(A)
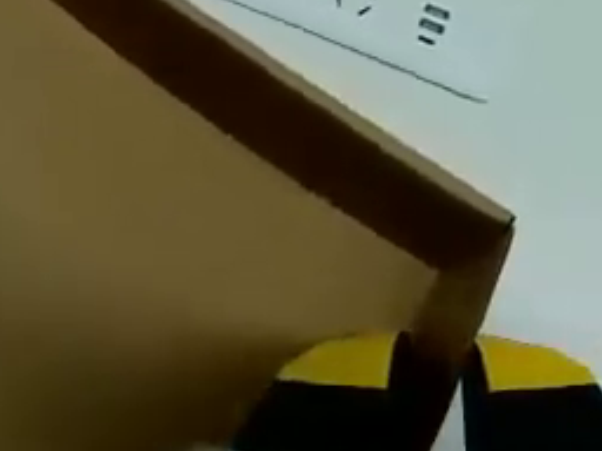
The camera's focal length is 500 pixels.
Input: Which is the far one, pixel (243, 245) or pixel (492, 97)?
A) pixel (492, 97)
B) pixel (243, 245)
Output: A) pixel (492, 97)
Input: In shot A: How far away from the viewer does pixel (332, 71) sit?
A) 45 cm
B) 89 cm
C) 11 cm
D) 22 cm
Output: D) 22 cm
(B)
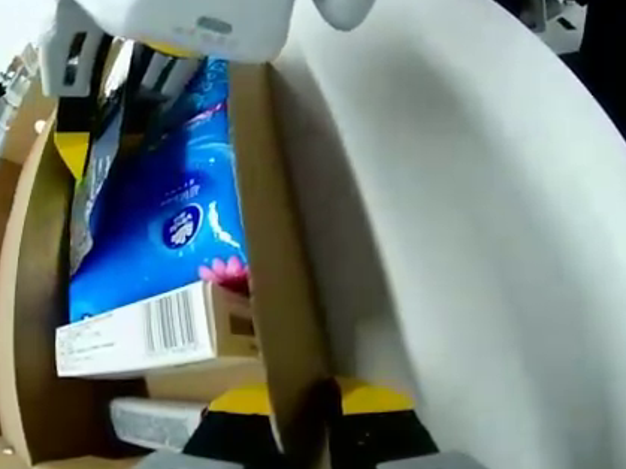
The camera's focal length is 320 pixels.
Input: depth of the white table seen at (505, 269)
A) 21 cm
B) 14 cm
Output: B) 14 cm
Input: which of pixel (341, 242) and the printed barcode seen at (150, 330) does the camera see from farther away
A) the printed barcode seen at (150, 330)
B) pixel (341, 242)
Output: B) pixel (341, 242)
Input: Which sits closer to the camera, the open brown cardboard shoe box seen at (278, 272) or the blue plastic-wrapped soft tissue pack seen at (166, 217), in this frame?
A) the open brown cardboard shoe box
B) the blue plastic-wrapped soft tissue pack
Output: A) the open brown cardboard shoe box
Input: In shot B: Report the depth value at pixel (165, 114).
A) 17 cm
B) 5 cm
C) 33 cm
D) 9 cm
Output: A) 17 cm
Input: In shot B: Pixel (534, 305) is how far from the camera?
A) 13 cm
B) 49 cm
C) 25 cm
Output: A) 13 cm
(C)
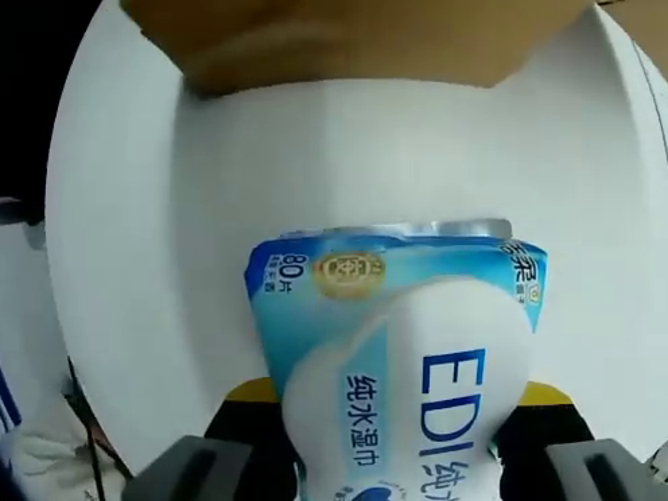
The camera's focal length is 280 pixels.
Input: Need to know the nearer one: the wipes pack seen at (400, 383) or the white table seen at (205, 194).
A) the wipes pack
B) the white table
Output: A) the wipes pack
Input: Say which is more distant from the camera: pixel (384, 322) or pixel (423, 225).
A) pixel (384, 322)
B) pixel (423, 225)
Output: B) pixel (423, 225)
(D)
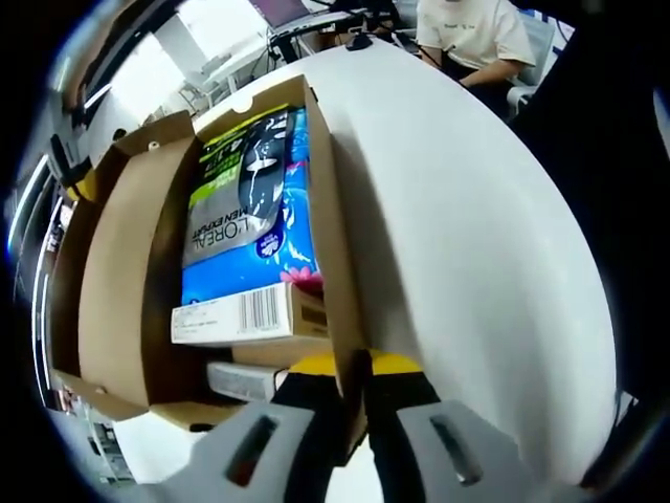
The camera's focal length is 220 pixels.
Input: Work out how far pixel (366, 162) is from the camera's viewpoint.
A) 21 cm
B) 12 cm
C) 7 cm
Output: A) 21 cm
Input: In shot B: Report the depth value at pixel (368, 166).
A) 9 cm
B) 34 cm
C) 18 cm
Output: C) 18 cm
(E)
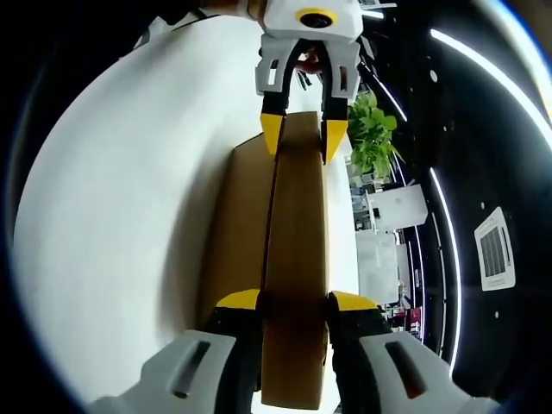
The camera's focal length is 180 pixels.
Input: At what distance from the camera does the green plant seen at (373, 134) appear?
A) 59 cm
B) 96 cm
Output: A) 59 cm
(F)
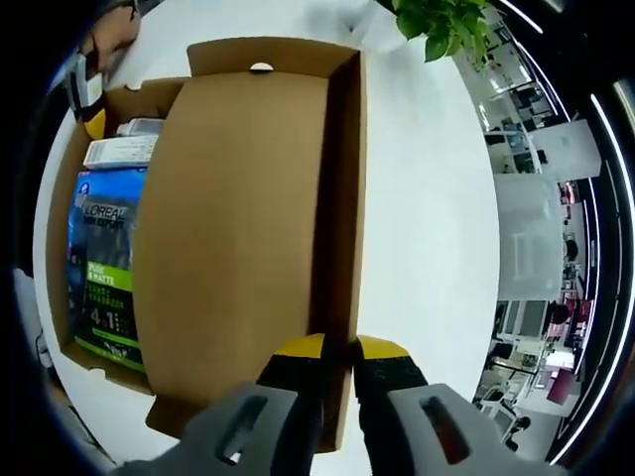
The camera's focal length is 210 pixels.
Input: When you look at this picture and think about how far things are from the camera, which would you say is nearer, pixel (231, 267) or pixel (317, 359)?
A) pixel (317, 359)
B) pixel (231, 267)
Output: A) pixel (317, 359)
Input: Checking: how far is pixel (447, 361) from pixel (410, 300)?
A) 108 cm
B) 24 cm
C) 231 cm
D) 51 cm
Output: B) 24 cm
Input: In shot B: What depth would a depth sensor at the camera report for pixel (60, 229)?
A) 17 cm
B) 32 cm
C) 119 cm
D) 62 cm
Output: A) 17 cm
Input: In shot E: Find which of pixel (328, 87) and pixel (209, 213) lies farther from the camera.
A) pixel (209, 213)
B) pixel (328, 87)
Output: A) pixel (209, 213)
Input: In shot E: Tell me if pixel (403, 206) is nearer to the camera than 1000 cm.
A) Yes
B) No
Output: A) Yes
